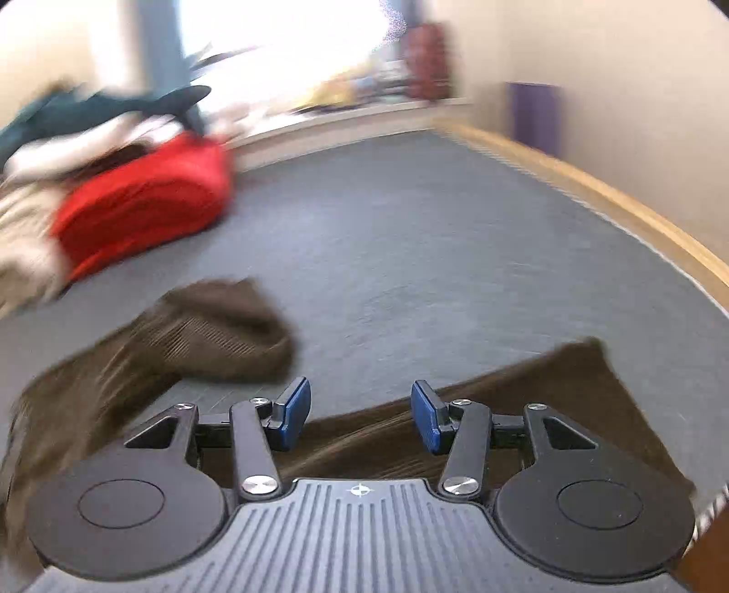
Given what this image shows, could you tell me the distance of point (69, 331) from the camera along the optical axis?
618mm

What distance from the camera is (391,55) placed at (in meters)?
1.35

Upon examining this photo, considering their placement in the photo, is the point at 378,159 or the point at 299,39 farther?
the point at 299,39

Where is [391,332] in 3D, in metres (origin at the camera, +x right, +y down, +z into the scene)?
(0.037, 0.030, 0.441)

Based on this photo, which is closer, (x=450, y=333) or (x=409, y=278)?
(x=450, y=333)

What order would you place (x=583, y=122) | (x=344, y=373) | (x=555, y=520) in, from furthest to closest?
(x=583, y=122)
(x=344, y=373)
(x=555, y=520)

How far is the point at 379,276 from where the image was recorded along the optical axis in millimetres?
553

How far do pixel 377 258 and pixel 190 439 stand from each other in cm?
54.5

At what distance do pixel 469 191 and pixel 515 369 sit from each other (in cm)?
56.4

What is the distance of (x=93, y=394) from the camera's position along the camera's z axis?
409 mm

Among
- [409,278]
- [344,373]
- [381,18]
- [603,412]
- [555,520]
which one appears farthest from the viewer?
[381,18]

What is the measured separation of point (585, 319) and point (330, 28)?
1865 millimetres

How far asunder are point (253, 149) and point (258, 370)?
44.70 inches

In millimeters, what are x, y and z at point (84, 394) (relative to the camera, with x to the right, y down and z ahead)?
(-458, 141, 413)

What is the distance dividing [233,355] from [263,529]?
0.39 metres

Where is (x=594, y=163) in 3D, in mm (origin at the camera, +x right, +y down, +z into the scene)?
(794, -499, 903)

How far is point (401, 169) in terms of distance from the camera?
0.98 m

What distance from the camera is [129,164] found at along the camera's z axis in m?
0.76

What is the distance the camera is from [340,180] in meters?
0.98

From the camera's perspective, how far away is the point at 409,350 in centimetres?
40.8

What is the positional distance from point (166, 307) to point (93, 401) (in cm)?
19.9

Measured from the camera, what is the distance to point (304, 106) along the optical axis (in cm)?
137.6

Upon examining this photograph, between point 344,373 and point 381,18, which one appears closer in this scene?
point 344,373
